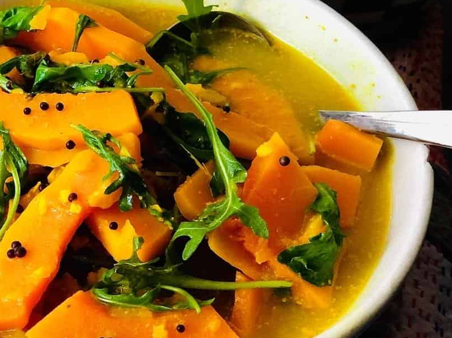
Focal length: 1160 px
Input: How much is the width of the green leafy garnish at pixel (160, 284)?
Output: 20 mm.
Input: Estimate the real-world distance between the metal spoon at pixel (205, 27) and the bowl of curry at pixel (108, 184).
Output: 107 mm.
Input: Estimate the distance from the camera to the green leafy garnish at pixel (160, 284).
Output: 320 mm.
